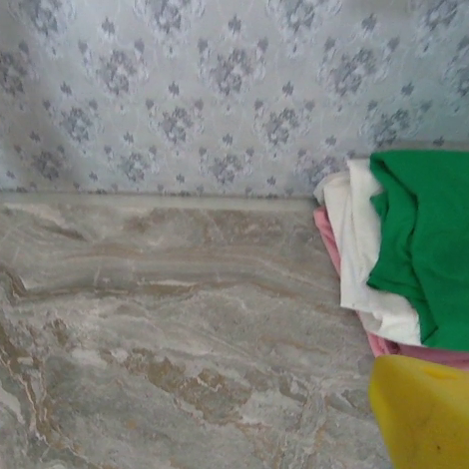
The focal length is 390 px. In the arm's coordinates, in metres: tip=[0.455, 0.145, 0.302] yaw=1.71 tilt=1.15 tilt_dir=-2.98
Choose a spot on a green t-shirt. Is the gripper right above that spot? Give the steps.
Green t-shirt: at (446, 240)
Where the gripper would land: below the image
Offset right in the image ≈ 0.223 m
Offset up in the image ≈ 0.176 m
Image right, in the arm's axes = (cos(yaw), sin(yaw)) = (cos(1.71), sin(1.71)) = (-0.139, 0.990)
Image up, in the arm's axes = (-sin(yaw), cos(yaw)) = (-0.990, -0.139)
Move = offset right × image right + offset up × image up = 0.223 × (-0.139, 0.990) + 0.176 × (-0.990, -0.139) = (-0.205, 0.196) m
New position = tip + move = (0.455, 0.145) + (-0.205, 0.196) = (0.250, 0.341) m
Length of the move = √((-0.205)² + 0.196²) = 0.284 m
Lined up (within 0.02 m)? 0.284 ≥ 0.02, so no
